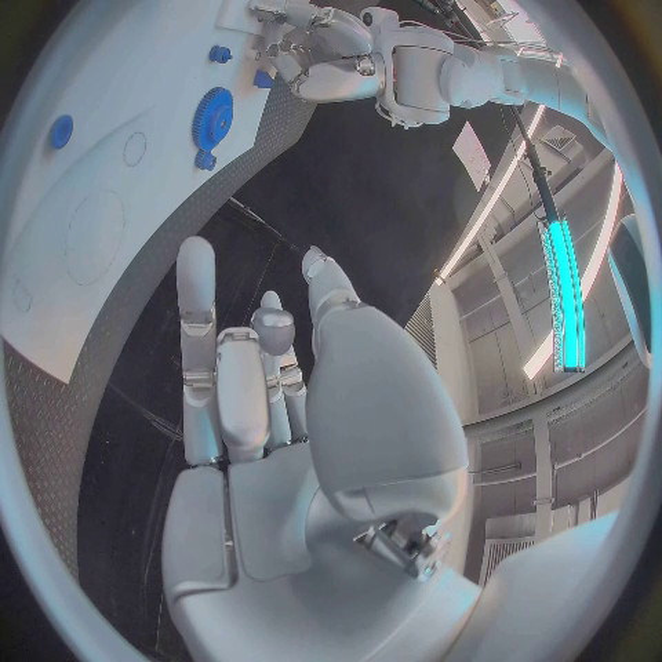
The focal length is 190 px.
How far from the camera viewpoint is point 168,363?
1.745 ft

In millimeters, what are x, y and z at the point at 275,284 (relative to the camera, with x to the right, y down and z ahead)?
(-222, -162, 797)

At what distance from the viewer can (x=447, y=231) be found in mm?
936

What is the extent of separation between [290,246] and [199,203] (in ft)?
2.258

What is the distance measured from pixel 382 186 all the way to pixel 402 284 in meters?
0.488

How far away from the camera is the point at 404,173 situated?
0.788 m

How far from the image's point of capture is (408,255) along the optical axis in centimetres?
100.6

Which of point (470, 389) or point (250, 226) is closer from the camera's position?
point (250, 226)

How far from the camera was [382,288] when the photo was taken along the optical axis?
1096 mm

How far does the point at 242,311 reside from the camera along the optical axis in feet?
2.348

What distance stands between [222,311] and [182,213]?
0.538 metres

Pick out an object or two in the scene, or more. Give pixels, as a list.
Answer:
- gear (213, 116)

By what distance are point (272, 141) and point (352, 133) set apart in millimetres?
585

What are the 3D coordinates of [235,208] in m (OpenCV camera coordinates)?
(-0.417, -0.451, 0.732)

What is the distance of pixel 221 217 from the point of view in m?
0.696

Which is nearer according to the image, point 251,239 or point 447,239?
point 251,239

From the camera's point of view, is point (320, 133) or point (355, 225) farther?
point (355, 225)

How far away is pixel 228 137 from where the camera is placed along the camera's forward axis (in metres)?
0.187
